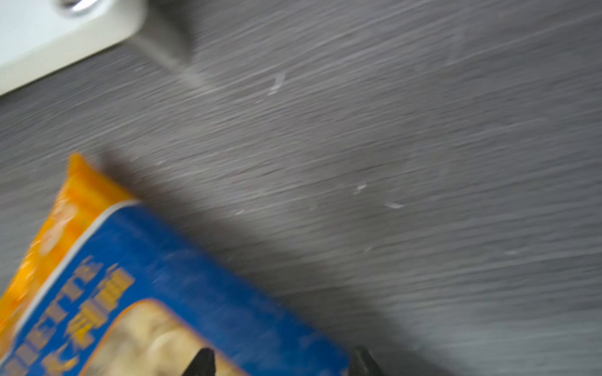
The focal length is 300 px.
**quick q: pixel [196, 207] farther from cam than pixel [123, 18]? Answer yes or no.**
Yes.

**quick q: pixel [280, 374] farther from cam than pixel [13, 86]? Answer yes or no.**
No.

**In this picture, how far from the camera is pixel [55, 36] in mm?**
124 millimetres.

